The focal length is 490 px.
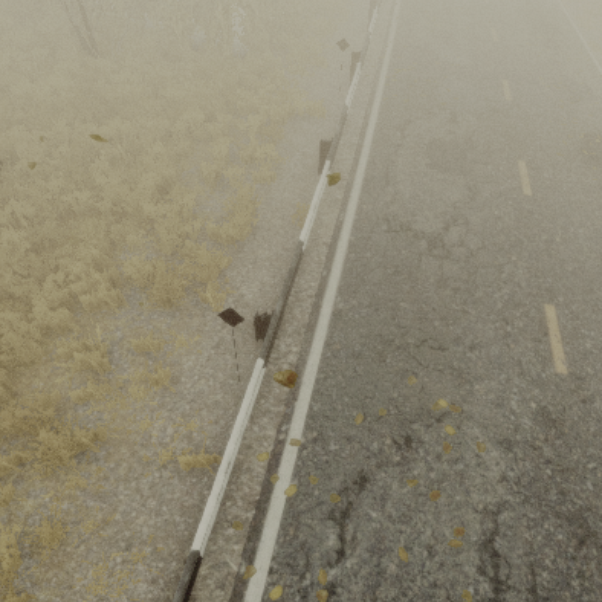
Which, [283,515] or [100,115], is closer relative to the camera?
[283,515]

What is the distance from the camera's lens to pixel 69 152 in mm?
10718

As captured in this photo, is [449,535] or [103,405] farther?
[103,405]

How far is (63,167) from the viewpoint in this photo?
10.9m

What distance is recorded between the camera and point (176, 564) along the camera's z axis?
5.14 meters

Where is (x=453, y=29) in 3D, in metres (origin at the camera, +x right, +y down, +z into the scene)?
(5.57, -9.63, 18.28)

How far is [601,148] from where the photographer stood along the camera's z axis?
1219 centimetres

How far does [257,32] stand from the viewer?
16.1m

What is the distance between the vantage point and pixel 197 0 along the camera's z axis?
17.0m

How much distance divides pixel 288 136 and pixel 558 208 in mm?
6414

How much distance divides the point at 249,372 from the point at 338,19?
1625cm

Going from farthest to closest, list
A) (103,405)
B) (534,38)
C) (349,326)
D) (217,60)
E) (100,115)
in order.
(534,38) → (217,60) → (100,115) → (349,326) → (103,405)

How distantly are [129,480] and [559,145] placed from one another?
39.9 feet

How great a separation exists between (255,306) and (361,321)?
1735mm

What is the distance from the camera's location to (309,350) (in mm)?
7198

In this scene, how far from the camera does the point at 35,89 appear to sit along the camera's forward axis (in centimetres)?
1227

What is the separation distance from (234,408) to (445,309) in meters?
3.66

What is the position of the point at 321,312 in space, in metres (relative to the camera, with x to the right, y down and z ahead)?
(0.36, 0.21, 7.77)

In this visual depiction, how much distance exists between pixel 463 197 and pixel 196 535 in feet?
27.0

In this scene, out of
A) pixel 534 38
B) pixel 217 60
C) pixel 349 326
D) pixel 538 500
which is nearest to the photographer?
pixel 538 500

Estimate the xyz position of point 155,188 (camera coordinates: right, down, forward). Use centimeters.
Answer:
(-273, -208, 1014)

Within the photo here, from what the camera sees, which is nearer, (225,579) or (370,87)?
(225,579)

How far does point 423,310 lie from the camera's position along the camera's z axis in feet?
25.3
